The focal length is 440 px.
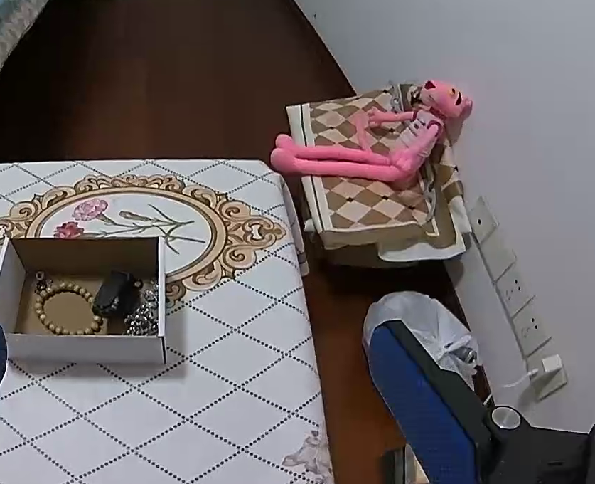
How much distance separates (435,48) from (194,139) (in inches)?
31.27

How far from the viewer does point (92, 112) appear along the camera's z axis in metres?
1.355

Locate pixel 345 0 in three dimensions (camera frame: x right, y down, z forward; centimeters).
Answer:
(22.2, -88.3, 146.8)

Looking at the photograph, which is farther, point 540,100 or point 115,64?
point 115,64

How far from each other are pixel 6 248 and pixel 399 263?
0.767 metres

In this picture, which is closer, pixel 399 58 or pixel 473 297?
pixel 473 297

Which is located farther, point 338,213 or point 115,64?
point 115,64

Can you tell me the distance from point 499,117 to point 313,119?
49.4cm

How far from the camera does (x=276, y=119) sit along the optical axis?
4.881 feet

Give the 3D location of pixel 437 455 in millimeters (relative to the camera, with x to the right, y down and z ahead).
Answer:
(33, 46, 84)

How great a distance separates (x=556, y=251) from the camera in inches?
27.91

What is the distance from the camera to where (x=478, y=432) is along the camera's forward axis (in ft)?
0.253

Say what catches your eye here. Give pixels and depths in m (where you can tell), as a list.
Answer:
- wooden bead bracelet [68,311]
- patterned table [175,425]: 0.401 m
- open white cardboard box [86,346]: 0.381 m
- pink plush toy [410,158]: 0.907 m
- white plastic bag [425,332]

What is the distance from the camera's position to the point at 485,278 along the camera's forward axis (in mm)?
924

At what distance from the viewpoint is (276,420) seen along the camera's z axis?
0.428 meters

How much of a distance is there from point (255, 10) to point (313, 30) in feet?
1.468

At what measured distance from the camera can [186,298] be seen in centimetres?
49.4

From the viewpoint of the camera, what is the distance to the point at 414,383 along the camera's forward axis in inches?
3.81
